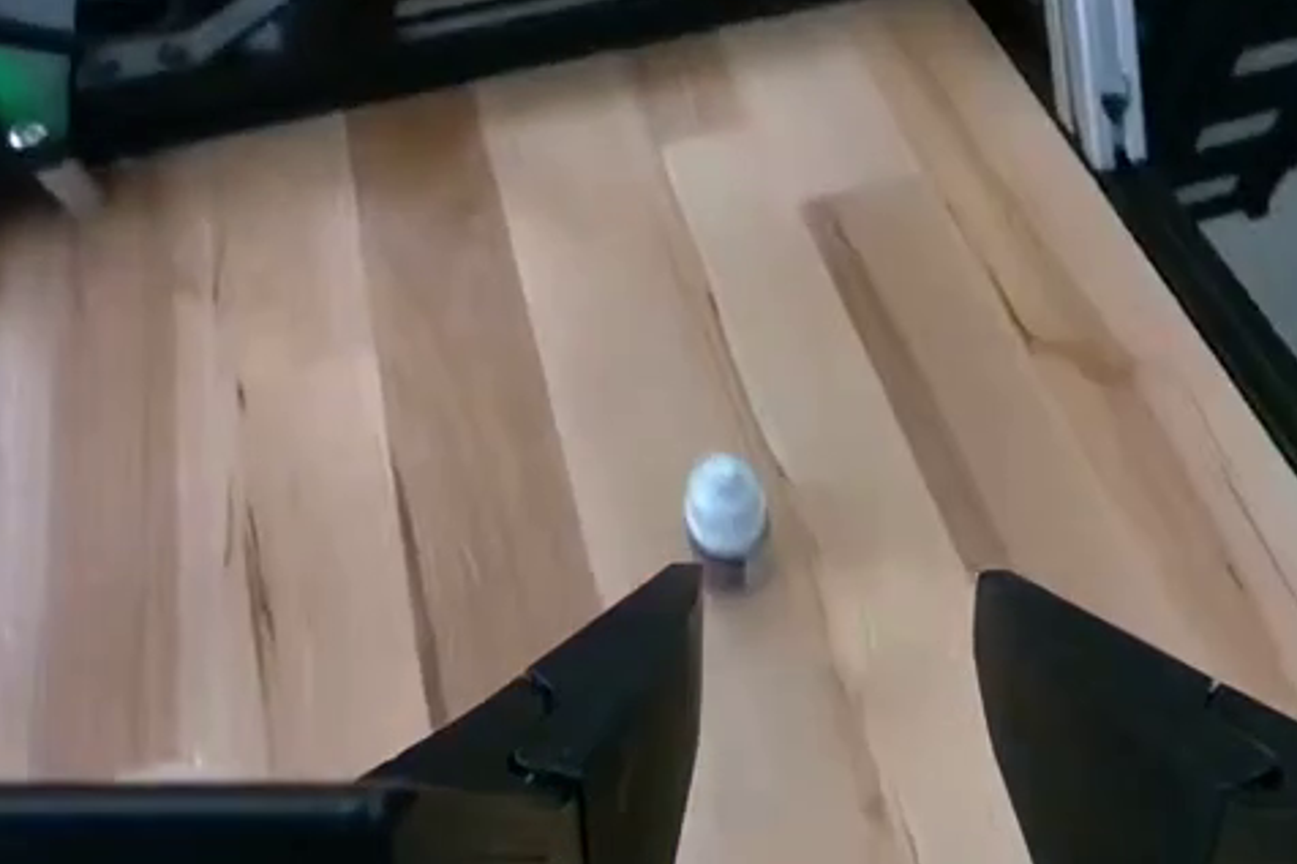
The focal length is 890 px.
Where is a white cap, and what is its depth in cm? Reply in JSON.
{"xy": [723, 494], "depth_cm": 18.5}
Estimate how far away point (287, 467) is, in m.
0.231
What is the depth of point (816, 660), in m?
0.208
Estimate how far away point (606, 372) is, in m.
0.246
